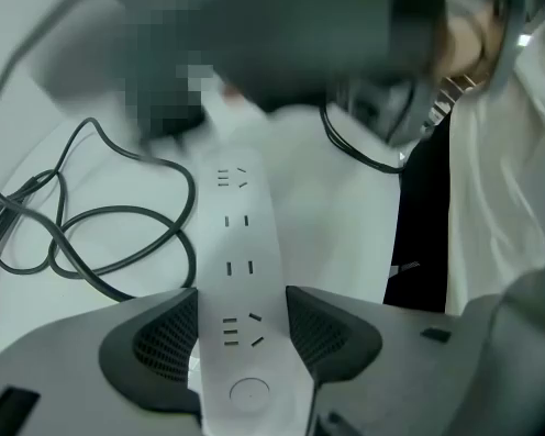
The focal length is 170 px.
Q1. Depth estimate for the white power strip near [240, 242], please.
A1. 0.095 meters

Q2. Do you think pixel [343, 306] or pixel [226, 193] is closer to the camera?
A2. pixel [343, 306]

Q3. Tell me whether pixel [327, 252] is closer to the camera than pixel [306, 113]. (yes/no)
A3. yes

Q4. Determine whether pixel [246, 234] is located at a distance greater than 0.2 meters from the camera. (yes/no)
A4. no

Q5. If you stretched a string from pixel [246, 234] straight to the white power strip near [240, 242], how long would it be?
A5. 0.006 meters

